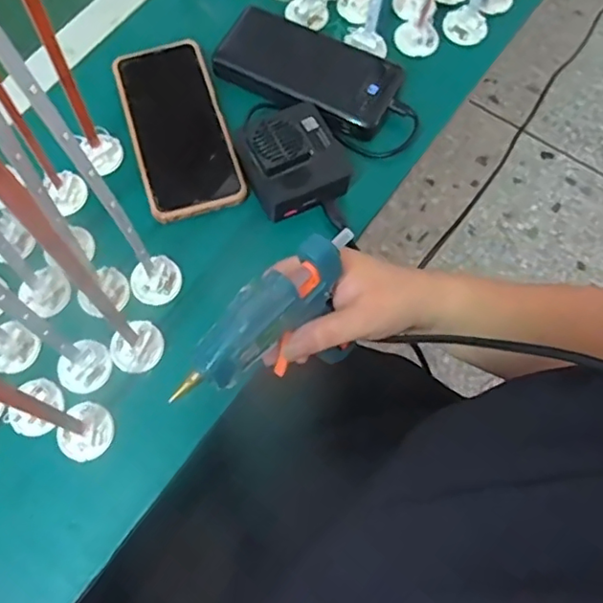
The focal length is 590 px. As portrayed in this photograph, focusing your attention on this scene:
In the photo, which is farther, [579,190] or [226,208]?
[579,190]

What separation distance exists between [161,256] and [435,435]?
0.810ft

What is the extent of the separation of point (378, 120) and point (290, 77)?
0.083m

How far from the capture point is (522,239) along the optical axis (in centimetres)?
129.7

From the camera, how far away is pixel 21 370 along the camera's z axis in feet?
1.379

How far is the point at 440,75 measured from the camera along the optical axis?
53.8 cm

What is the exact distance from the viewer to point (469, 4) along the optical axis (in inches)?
21.26

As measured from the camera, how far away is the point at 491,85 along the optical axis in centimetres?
142.3

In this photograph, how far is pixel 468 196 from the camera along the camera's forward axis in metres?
1.317

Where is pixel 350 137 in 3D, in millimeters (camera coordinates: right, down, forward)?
(39, -141, 501)

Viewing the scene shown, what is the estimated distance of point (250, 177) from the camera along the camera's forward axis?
1.562 feet

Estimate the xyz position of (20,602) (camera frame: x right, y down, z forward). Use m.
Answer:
(-0.186, 0.197, 0.380)

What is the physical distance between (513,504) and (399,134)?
345 millimetres

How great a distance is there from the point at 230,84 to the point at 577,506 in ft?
1.365

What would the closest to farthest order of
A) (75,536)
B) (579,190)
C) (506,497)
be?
(506,497) < (75,536) < (579,190)

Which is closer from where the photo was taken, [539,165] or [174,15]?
[174,15]

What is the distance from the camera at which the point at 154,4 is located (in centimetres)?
53.4

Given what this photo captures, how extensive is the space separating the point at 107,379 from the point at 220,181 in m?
0.179

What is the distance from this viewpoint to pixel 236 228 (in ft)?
1.546

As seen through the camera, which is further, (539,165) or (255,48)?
(539,165)

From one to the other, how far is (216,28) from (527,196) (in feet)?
3.186

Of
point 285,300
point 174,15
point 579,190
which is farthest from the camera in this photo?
point 579,190

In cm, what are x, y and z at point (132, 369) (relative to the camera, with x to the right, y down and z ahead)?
(-12.5, 4.9, 42.3)
